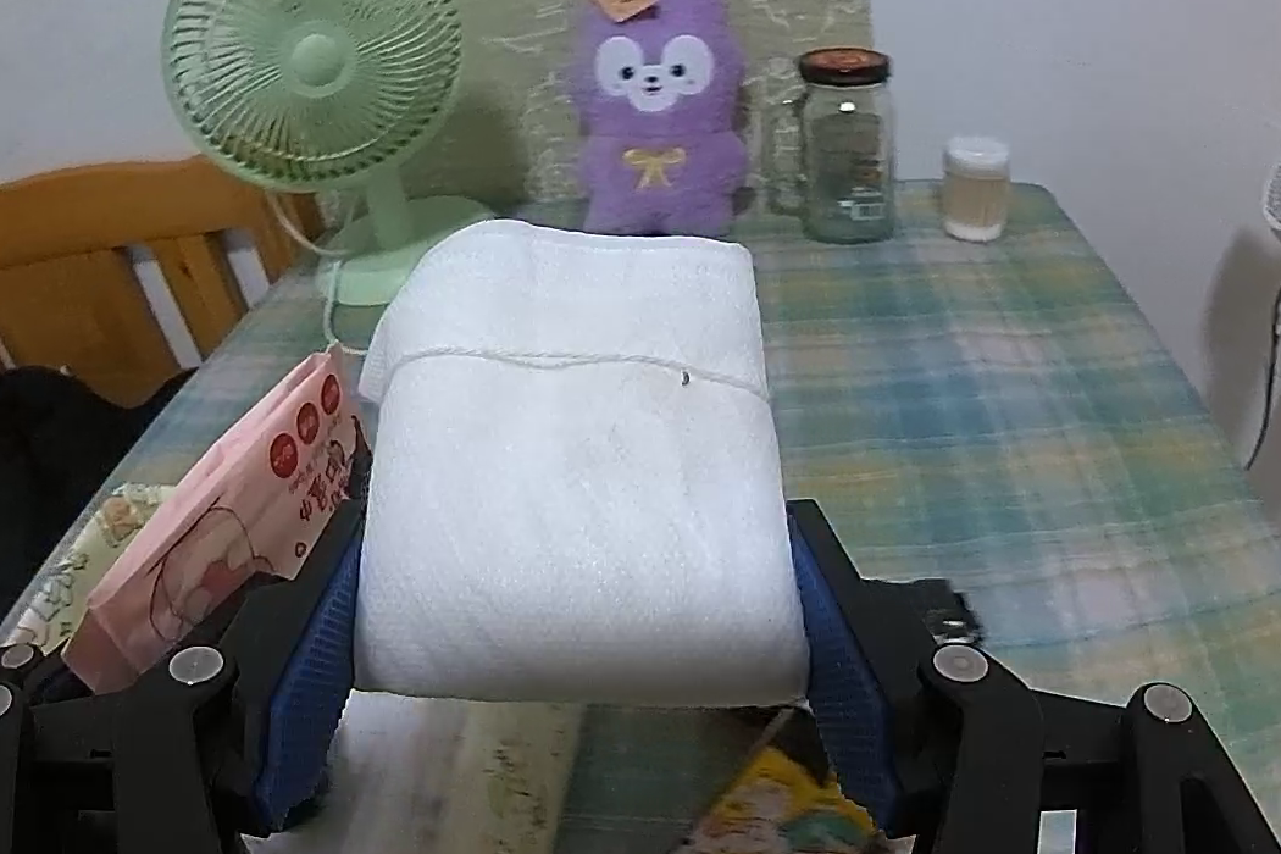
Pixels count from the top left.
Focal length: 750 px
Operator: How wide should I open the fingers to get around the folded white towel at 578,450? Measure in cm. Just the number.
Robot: 6.3
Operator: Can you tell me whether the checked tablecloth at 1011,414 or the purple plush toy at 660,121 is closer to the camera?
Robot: checked tablecloth
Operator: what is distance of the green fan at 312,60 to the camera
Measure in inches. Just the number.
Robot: 17.3
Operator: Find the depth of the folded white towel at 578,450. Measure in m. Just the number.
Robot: 0.110
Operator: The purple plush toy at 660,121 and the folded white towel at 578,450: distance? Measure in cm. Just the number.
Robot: 47.5
